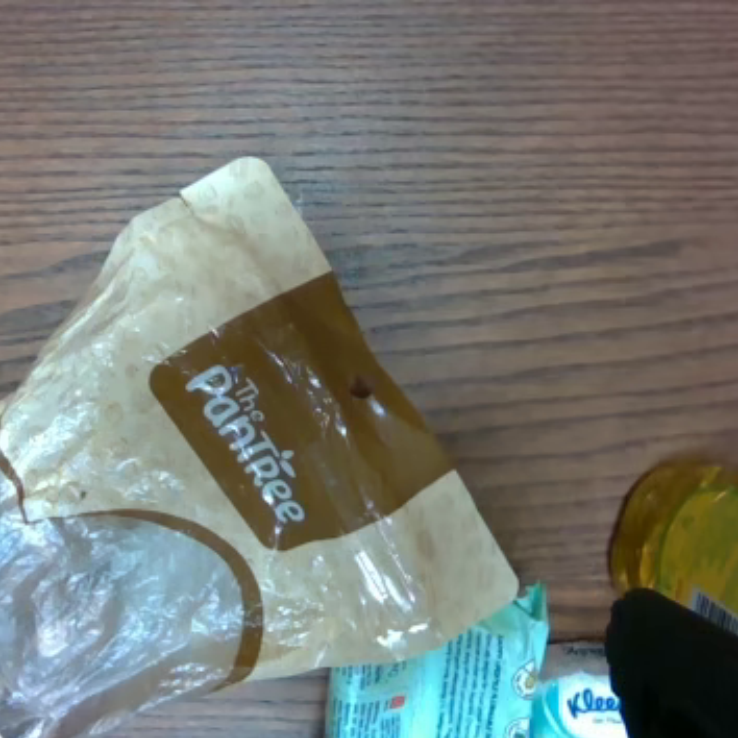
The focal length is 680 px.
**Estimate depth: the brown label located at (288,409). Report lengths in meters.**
0.192 m

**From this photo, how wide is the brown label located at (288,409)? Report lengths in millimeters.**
58 mm

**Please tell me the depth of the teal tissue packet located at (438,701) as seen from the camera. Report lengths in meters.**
0.219 m

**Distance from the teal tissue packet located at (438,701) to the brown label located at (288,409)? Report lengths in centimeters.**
11.1 cm

